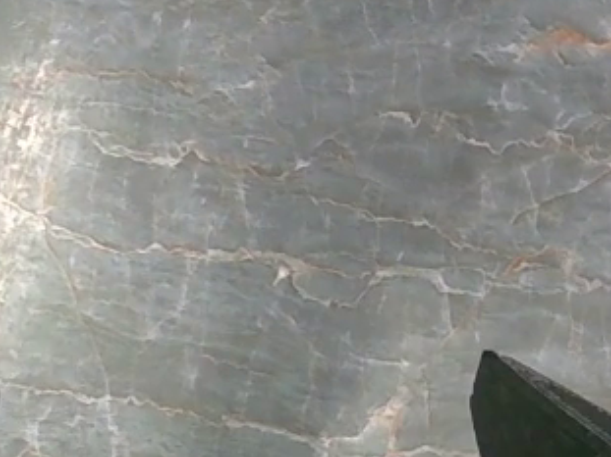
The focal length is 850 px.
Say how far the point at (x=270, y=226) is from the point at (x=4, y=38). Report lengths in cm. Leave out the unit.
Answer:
13.4
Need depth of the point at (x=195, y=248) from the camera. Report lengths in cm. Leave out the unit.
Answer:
35.0
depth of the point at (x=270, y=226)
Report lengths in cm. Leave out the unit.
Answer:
34.8
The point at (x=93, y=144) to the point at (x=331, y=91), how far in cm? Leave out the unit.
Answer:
10.0
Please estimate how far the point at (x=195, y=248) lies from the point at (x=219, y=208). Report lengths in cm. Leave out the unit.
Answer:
1.9
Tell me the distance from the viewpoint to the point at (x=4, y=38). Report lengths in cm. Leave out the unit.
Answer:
34.4
